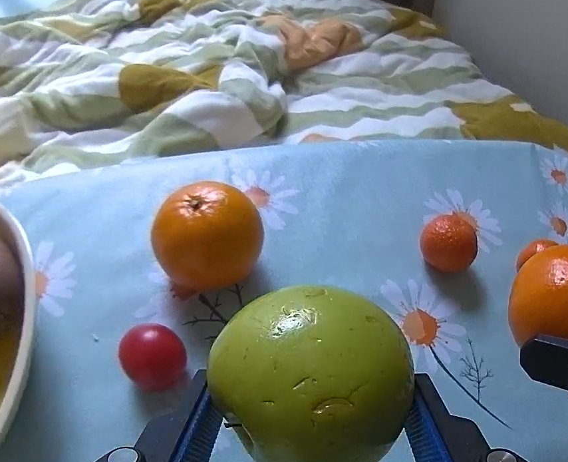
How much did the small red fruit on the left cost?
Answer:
I can't tell its price from the photo.
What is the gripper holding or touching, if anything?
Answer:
The gripper appears to be holding a large green fruit between its jaws.
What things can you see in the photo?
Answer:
Orange, green and red fruits, part of a bowl, a floral tablecloth, patterned bedding
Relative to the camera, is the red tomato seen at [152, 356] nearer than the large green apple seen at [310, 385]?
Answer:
nope
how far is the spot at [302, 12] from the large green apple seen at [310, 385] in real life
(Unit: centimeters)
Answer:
105.5
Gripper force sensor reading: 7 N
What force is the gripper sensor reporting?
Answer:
7 N
